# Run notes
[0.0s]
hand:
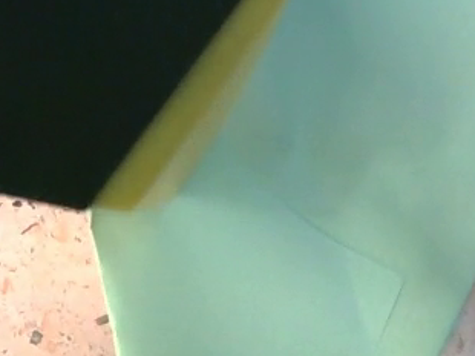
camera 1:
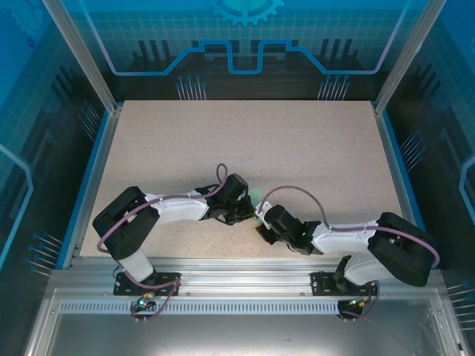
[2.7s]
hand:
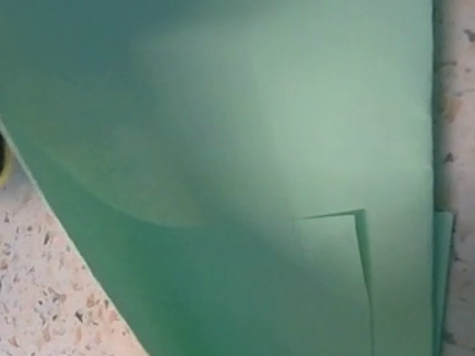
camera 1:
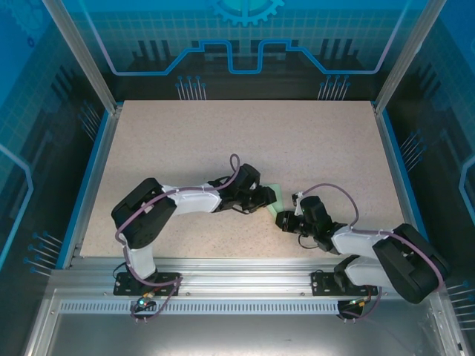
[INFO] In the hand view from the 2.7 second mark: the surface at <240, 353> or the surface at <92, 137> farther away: the surface at <92, 137>
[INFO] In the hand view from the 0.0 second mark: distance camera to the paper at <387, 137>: 12.4 cm
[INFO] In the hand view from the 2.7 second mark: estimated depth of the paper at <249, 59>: 10.9 cm
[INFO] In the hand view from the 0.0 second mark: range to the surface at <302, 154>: 12.1 cm
